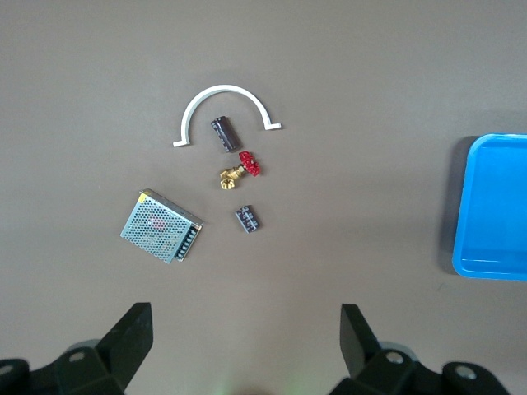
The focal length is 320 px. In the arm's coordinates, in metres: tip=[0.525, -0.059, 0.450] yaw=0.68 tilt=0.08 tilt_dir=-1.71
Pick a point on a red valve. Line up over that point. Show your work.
Red valve: at (249, 164)
Going straight down, the gripper lands at: (275, 198)
Gap right in the picture ≈ -0.044 m
Gap up in the picture ≈ 0.069 m
Picture right, in the arm's axes = (cos(yaw), sin(yaw)) = (cos(0.68), sin(0.68)) = (0.778, 0.629)
Picture up, in the arm's axes = (-sin(yaw), cos(yaw)) = (-0.629, 0.778)
Move = gap right × picture right + gap up × picture up = -0.044 × (0.778, 0.629) + 0.069 × (-0.629, 0.778) = (-0.078, 0.026) m
New position = tip + move = (0.525, -0.059) + (-0.078, 0.026) = (0.447, -0.033) m
Distance to move = √((-0.078)² + 0.026²) = 0.082 m
Already lined up (within 0.02 m)? 0.082 ≥ 0.02, so no
